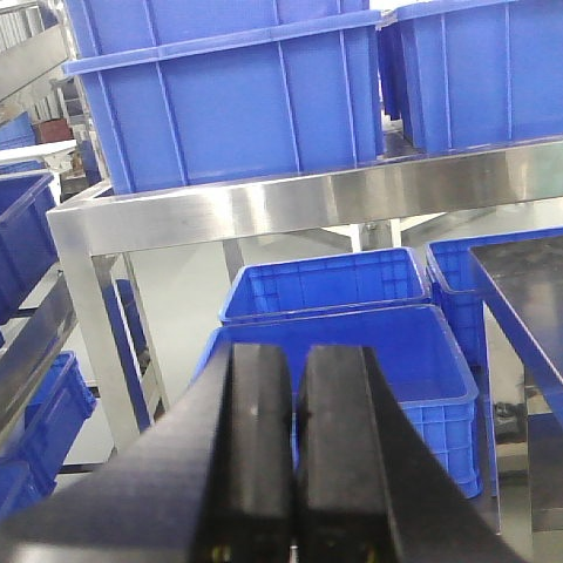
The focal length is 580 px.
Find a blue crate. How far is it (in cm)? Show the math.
Location: (270, 100)
Edges: (98, 133), (377, 85)
Apparent size = √((377 - 98)² + (133 - 85)²) = 283 px
Actual size ≈ 31.6 cm
Depth = focal length · actual size / apparent size = 580 · 31.6 / 283 = 64.8 cm
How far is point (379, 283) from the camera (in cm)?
140.2
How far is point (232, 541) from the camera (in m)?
0.08
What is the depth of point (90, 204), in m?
0.65
